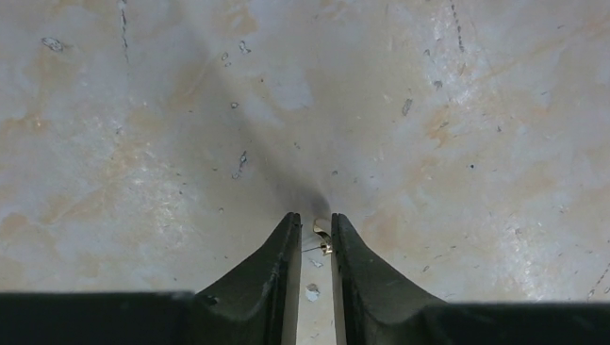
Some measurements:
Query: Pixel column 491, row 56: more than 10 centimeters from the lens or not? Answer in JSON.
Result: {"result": true}
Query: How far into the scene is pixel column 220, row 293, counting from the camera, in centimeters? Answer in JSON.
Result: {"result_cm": 7.8}
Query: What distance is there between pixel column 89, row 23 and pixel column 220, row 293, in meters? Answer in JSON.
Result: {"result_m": 0.097}
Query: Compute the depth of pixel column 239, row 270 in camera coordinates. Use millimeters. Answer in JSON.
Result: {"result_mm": 93}
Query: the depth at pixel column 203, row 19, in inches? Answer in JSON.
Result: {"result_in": 5.0}
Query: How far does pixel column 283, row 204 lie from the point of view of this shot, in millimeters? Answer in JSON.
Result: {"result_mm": 154}
